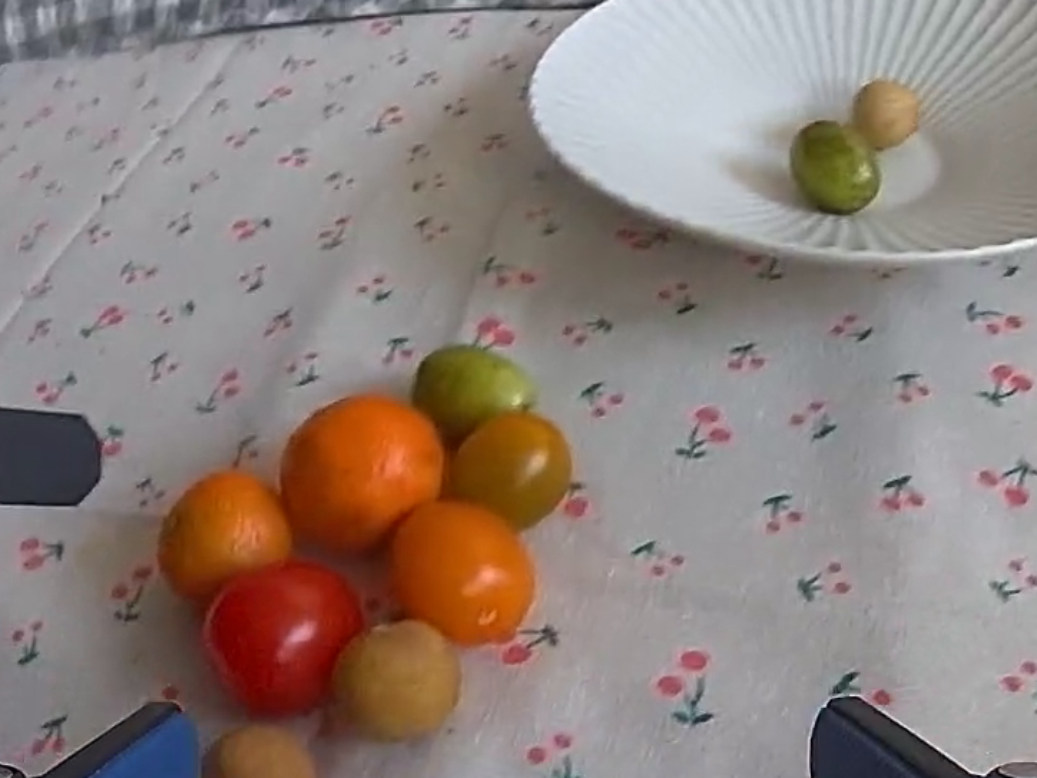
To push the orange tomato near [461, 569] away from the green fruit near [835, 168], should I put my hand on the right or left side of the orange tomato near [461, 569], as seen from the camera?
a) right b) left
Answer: a) right
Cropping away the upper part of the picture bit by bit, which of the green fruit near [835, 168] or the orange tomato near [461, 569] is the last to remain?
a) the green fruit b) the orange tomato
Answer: b) the orange tomato
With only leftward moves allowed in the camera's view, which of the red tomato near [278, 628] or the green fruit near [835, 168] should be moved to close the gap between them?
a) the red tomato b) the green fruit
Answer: b) the green fruit
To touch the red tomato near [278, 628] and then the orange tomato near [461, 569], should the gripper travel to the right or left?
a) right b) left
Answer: a) right
